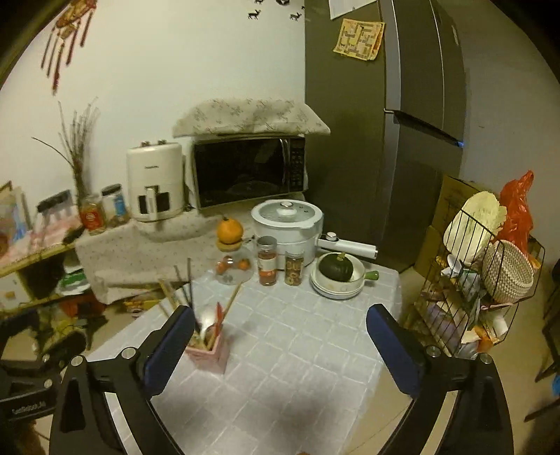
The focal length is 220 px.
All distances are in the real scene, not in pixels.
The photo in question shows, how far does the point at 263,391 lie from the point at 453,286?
0.524 metres

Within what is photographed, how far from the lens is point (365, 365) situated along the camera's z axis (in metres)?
0.417

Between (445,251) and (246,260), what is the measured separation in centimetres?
63.1

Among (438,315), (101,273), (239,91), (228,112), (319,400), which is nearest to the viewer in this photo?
(319,400)

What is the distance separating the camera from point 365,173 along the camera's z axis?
79.0 centimetres

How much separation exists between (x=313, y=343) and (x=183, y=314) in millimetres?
452

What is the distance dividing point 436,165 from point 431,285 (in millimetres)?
647

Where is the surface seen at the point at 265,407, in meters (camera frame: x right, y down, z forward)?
(-0.032, 0.320, 0.339)

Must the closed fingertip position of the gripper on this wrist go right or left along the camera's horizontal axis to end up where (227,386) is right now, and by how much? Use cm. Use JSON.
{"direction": "left", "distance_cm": 11.6}

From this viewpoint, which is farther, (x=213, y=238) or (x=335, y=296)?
(x=213, y=238)

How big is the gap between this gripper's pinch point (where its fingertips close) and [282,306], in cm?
47.9

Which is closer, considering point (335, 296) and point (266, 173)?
point (335, 296)

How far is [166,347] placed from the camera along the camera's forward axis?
7.7cm

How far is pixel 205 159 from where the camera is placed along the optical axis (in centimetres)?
65.9

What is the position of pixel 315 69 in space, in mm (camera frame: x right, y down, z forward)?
(173, -909, 820)

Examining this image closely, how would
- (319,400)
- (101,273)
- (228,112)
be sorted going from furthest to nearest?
(101,273) > (228,112) > (319,400)

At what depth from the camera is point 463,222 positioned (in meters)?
0.390

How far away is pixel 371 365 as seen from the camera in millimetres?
415

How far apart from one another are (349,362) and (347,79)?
1.016 meters

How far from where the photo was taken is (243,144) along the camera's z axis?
694mm

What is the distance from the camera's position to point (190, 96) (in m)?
0.755

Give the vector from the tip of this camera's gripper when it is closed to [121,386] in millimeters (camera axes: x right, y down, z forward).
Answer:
(-56, 12, -83)

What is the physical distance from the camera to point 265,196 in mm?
837

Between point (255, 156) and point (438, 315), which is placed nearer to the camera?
point (438, 315)

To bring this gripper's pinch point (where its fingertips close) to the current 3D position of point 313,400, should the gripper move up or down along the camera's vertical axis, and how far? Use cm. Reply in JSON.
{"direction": "down", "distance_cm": 27.6}

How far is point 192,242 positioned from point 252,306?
415 mm

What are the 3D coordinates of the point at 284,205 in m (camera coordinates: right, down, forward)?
(0.010, -0.131, 0.697)
